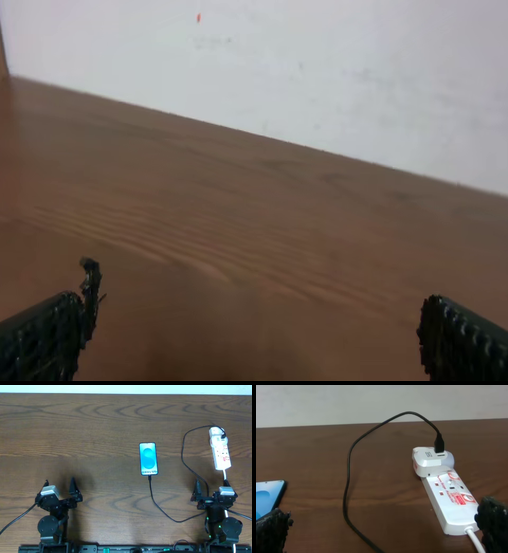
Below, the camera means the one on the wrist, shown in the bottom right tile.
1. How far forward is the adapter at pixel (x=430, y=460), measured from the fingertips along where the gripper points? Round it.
23 centimeters
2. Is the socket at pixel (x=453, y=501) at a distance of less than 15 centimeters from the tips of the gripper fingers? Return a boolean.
False
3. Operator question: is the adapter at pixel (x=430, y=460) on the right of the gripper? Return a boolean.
True
